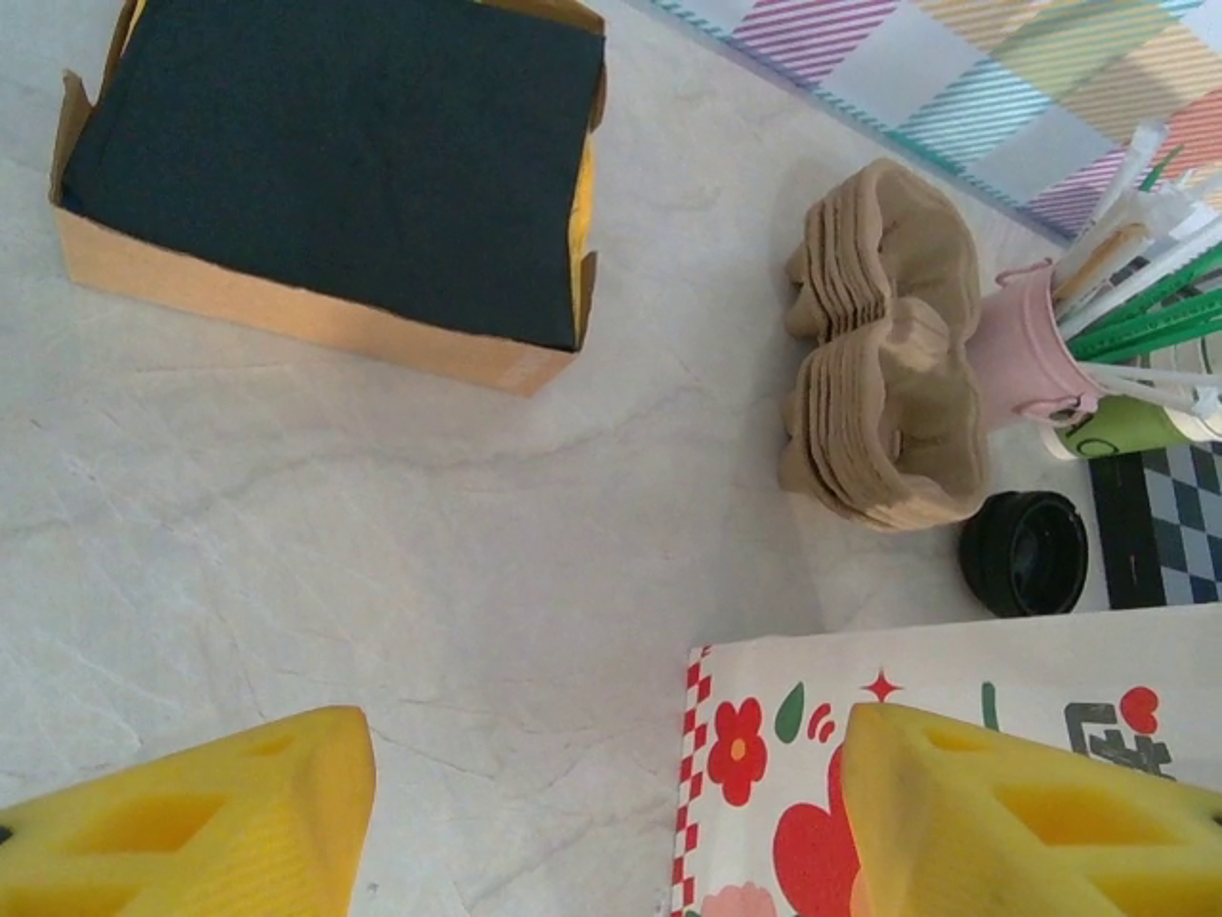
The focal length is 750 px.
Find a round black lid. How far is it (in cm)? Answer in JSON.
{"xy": [1024, 554], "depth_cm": 51.2}
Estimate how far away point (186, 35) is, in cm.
31.0
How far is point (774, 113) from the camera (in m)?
0.548
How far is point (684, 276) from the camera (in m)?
0.463
